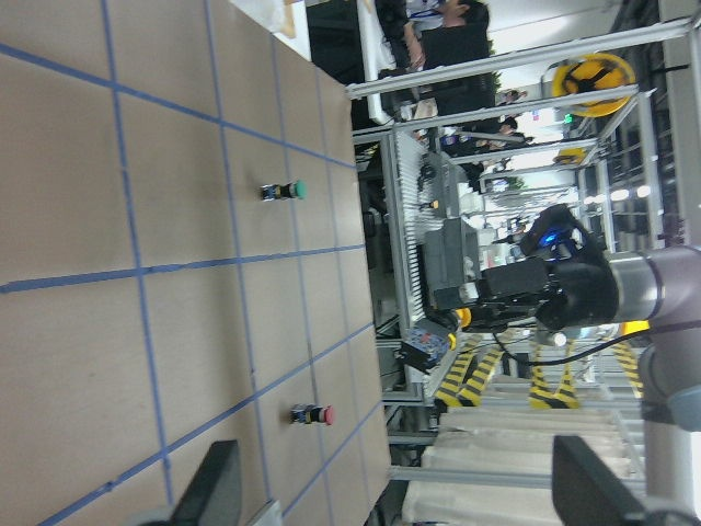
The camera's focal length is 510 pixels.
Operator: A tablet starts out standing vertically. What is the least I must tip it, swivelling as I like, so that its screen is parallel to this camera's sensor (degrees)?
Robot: 20 deg
